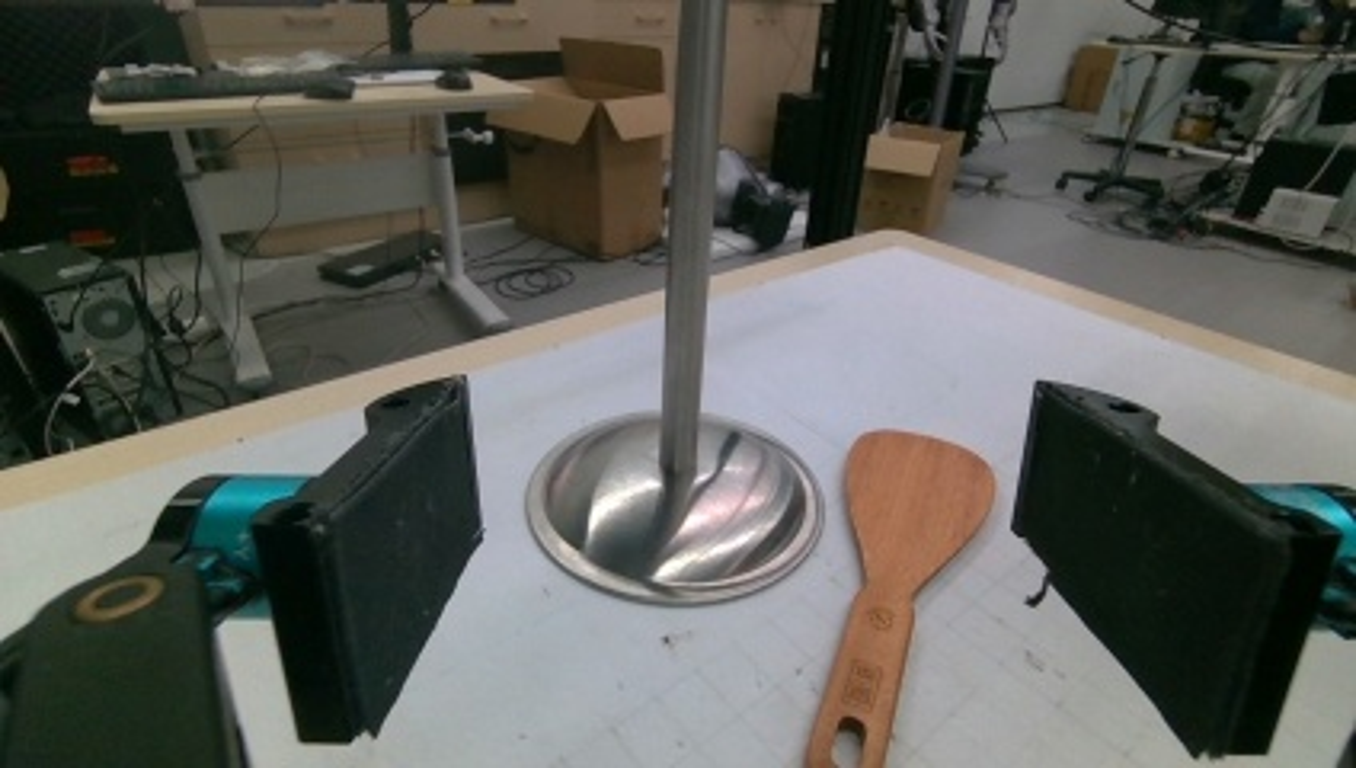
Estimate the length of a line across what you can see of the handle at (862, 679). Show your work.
True size ≈ 2.4 cm
Edge pixels: (833, 673), (899, 687)
Size in pixels = √((899 - 833)² + (687 - 673)²) = 67 px
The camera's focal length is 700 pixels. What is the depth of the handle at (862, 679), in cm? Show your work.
Depth = focal length × true size / size in pixels = 700 × 2.4 / 67 = 25.1 cm
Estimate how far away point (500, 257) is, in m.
2.227
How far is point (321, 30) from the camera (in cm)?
209.5
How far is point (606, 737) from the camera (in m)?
0.239
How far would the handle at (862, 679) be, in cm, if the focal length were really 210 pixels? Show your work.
Depth = focal length × true size / size in pixels = 210 × 2.4 / 67 = 7.5 cm
